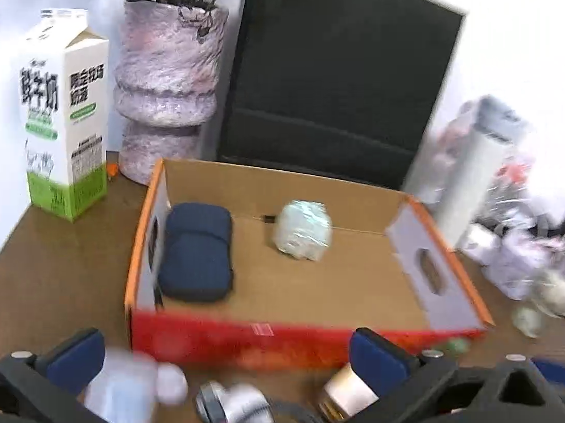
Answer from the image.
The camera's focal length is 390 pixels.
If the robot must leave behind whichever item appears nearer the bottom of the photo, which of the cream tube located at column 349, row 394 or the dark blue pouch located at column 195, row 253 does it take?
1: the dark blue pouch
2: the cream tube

1

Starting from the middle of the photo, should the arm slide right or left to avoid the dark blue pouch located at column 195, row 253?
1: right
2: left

1

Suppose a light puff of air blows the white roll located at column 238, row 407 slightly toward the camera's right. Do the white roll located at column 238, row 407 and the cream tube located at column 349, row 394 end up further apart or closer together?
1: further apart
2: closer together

2

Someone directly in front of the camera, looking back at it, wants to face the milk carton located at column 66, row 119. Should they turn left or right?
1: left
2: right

2

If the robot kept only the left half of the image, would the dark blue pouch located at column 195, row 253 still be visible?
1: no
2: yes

2

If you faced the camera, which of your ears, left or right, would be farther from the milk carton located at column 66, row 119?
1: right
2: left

2

